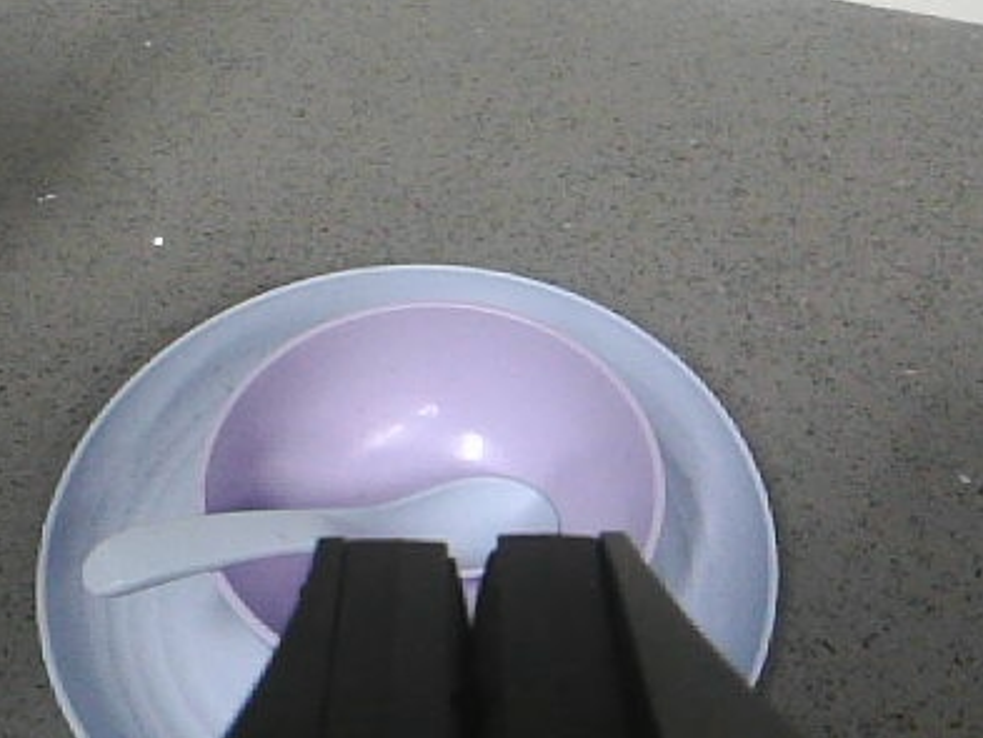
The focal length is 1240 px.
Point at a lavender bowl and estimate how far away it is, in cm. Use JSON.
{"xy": [406, 399], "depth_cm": 41.1}
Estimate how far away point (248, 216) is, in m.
0.52
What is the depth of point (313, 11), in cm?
63.1
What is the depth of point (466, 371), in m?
0.41
